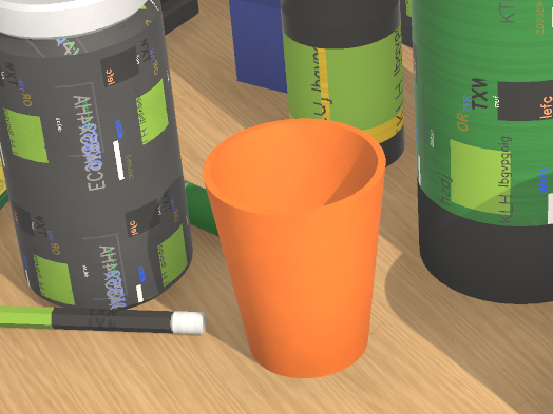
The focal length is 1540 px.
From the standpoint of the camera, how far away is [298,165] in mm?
630

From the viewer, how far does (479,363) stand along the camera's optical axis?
62.0 centimetres

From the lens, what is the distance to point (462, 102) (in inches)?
23.92

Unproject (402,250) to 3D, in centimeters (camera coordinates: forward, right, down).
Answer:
(69.1, 5.7, 1.9)

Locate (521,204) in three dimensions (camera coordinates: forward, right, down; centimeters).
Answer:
(62.3, 9.9, -0.1)

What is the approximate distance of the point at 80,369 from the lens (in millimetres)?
637

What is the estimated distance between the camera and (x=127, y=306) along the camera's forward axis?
2.170 feet

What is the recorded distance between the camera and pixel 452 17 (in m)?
0.59

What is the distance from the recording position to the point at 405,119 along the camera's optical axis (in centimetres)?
78.8

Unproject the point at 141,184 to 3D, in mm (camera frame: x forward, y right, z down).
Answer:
(636, -56, -9)

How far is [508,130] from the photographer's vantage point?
60.5 centimetres

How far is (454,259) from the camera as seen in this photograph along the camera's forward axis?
654 mm
